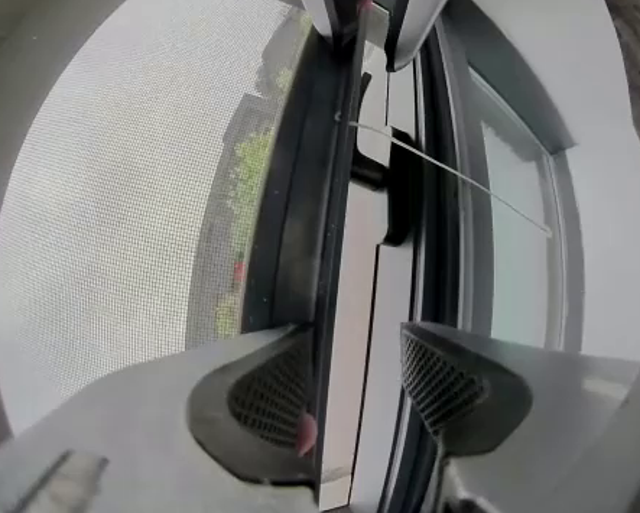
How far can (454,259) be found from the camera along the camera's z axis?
0.16m

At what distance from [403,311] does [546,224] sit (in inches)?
35.57

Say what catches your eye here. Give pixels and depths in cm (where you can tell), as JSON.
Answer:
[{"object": "thin pull cord", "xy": [473, 182]}, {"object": "bar", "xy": [320, 172], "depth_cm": 9.8}]

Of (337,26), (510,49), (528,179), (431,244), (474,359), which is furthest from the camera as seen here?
(528,179)

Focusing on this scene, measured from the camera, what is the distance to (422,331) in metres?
0.09

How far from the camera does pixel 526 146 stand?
0.51m

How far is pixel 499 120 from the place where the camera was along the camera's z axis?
0.44m

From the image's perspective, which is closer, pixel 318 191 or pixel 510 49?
pixel 318 191

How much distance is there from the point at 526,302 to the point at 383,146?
2.484 ft

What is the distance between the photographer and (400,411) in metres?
0.16

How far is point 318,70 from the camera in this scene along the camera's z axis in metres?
0.10

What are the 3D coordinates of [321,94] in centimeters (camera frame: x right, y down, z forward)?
(-0.2, -8.5, 9.6)

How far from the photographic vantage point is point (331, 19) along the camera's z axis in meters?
0.08

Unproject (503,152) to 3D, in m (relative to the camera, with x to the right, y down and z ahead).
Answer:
(0.607, -0.330, 0.516)

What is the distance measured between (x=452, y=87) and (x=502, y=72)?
1.376 feet

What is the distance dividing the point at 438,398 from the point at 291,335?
0.219ft

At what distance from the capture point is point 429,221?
169mm

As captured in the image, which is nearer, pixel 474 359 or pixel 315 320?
pixel 474 359
